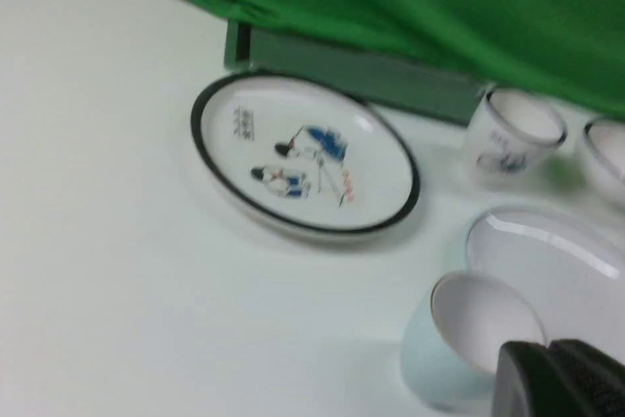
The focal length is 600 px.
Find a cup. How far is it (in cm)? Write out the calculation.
Position in the image: (473, 314)
Edge pixels: (413, 392), (513, 290)
Span in the image = sqrt((513 - 413)**2 + (392 - 290)**2) = 143 px
Real span ~ 8.9 cm
Depth = focal length * real span / span in the image = 600 * 8.9 / 143 = 37.3 cm
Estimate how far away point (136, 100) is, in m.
0.465
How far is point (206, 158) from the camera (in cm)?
41.5
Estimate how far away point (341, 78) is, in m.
0.584
